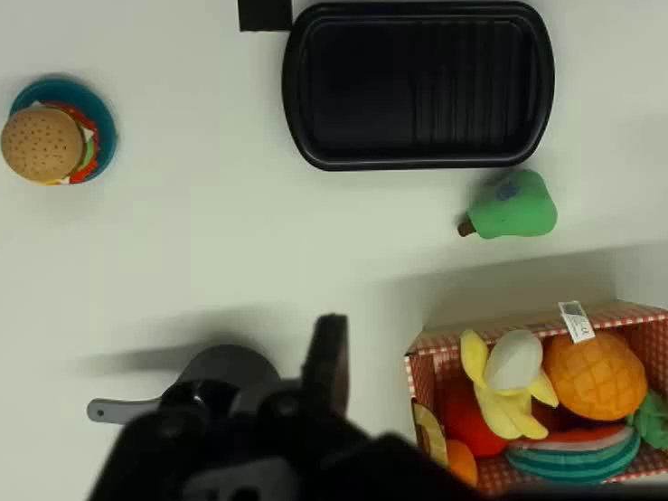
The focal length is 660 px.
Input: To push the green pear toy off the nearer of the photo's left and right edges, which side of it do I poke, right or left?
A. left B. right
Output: A
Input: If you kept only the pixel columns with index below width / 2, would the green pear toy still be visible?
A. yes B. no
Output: B
